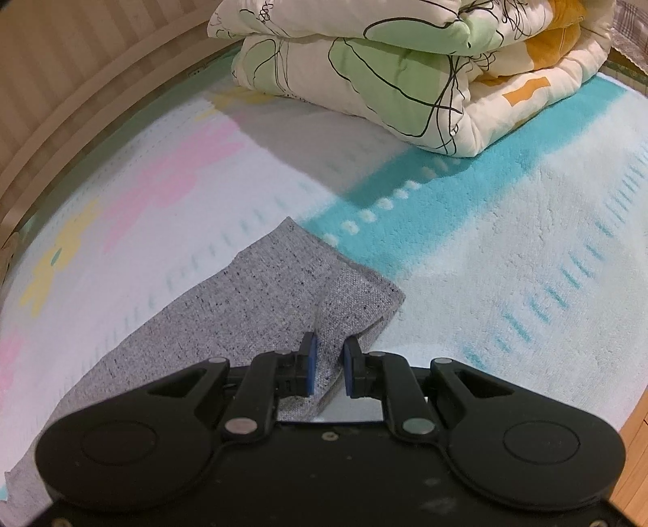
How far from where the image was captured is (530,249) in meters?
0.18

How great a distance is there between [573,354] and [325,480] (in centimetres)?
17.7

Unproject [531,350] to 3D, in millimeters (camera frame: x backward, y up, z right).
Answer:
(-147, -48, 120)

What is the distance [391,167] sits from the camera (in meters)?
0.26

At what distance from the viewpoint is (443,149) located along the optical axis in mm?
221

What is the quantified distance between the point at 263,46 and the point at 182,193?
0.24 meters

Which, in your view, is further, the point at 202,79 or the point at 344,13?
the point at 202,79

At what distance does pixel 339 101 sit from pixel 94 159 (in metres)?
0.94

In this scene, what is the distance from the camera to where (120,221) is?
1.288 feet

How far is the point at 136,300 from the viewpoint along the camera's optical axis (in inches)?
10.38

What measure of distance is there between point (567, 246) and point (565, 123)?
191mm

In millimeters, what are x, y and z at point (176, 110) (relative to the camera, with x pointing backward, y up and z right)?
(-657, 434, -419)

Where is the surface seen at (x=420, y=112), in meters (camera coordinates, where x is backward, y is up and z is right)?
(-0.207, 0.124, 0.070)

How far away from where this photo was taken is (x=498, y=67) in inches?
8.05

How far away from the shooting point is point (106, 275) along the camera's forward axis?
1.005 ft

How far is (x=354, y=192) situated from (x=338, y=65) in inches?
5.18

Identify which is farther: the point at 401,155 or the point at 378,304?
the point at 401,155

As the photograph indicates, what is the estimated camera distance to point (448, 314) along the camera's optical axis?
6.84 inches

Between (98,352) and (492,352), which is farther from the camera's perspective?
(98,352)

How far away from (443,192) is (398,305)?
0.11 metres

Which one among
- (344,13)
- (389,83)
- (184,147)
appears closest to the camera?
(344,13)

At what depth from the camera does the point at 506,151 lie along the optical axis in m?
0.23

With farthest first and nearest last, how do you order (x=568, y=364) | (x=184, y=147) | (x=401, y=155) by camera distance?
(x=184, y=147) → (x=401, y=155) → (x=568, y=364)
